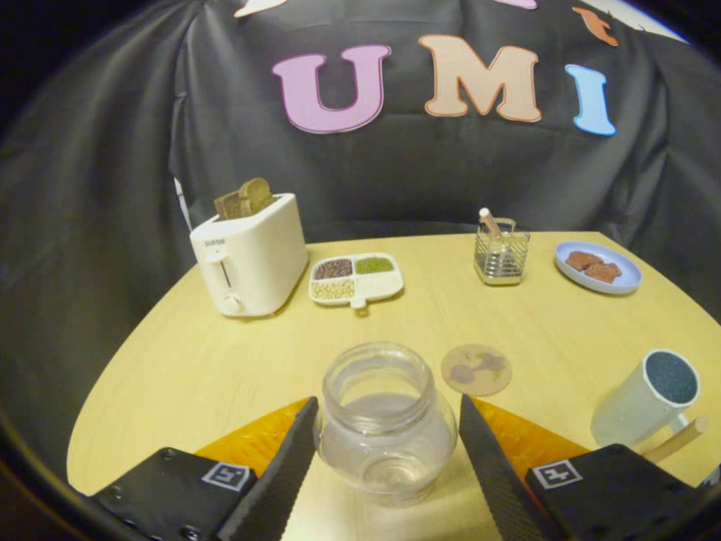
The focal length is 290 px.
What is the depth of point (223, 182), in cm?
59.6
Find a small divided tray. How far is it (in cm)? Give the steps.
Position in the image: (358, 279)
Edges: (309, 287), (402, 276)
Size in the image = sqrt((402 - 309)^2 + (287 - 276)^2) = 94 px
Actual size ≈ 14.6 cm
Depth = focal length * actual size / size in the image = 290 * 14.6 / 94 = 45.0 cm
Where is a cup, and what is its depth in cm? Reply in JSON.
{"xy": [626, 417], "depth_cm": 16.6}
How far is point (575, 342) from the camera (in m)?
0.335
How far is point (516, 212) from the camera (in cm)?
76.1
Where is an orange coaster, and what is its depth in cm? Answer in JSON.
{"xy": [476, 366], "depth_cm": 30.2}
